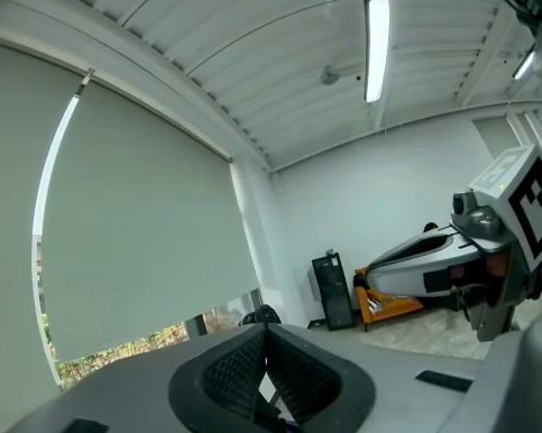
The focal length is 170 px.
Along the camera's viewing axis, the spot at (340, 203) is 10.4 ft out.
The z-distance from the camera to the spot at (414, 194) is 8.9 ft.
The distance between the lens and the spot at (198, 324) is 3.4 ft.
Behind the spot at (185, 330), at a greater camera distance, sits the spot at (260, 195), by 5.3 ft.
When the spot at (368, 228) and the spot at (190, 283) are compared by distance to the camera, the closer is the spot at (190, 283).
